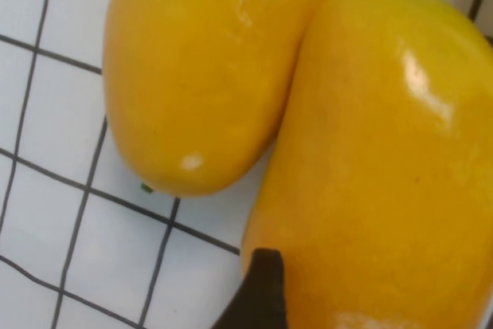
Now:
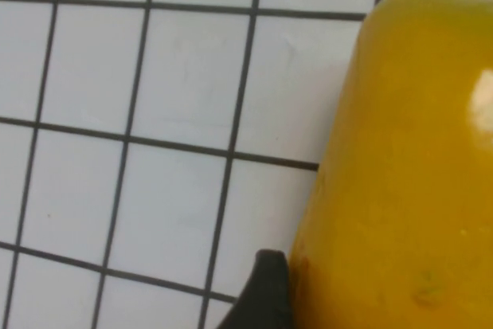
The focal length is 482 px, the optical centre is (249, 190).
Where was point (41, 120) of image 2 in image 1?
out of view
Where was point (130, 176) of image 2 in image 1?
out of view
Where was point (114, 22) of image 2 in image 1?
out of view
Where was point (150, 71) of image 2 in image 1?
out of view
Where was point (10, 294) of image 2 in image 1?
out of view
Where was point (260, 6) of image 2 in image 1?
out of view
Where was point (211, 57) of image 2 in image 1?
out of view
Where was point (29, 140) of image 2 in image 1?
out of view
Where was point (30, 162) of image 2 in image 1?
out of view
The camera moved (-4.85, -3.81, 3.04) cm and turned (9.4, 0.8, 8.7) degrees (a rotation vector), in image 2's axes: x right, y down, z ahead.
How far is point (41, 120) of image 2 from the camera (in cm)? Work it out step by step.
In image 1: out of view, so can't triangulate
Depth by eye ≈ 20.3 cm
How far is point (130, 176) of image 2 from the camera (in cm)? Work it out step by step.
In image 1: out of view, so can't triangulate
Depth by eye ≈ 18.6 cm
